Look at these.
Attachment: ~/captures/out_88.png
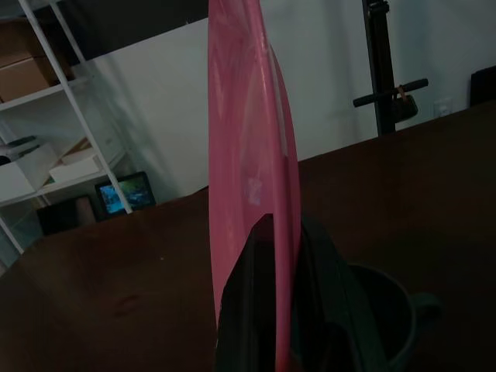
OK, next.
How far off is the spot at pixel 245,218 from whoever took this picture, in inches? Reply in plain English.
From the lens, the spot at pixel 245,218 is about 7 inches away.
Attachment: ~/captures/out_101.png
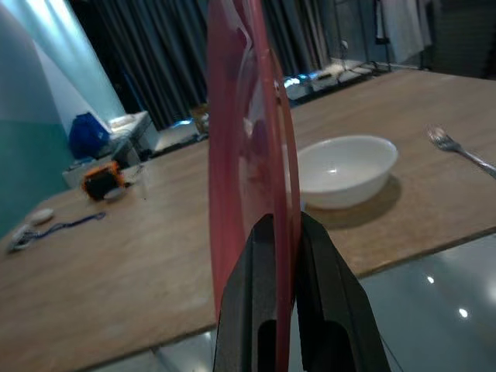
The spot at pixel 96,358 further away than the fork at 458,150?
No
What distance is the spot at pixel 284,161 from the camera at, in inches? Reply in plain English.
By my estimate, the spot at pixel 284,161 is 3 inches from the camera.
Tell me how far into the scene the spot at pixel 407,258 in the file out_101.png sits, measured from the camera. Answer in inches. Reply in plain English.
From the lens, the spot at pixel 407,258 in the file out_101.png is about 11 inches away.
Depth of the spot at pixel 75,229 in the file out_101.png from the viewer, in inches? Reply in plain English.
The range from the camera to the spot at pixel 75,229 in the file out_101.png is 25 inches.
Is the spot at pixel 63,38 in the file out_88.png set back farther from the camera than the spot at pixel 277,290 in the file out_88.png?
Yes
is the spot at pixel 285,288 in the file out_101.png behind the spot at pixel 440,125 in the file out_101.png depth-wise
No
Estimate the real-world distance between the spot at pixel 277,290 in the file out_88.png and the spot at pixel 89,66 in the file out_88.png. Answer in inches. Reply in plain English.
A straight line from the spot at pixel 277,290 in the file out_88.png to the spot at pixel 89,66 in the file out_88.png would be 52 inches long.
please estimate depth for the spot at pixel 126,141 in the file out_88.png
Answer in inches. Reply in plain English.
The z-distance from the camera to the spot at pixel 126,141 in the file out_88.png is 51 inches.
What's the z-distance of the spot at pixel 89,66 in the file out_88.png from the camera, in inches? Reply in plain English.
The spot at pixel 89,66 in the file out_88.png sits 46 inches from the camera.
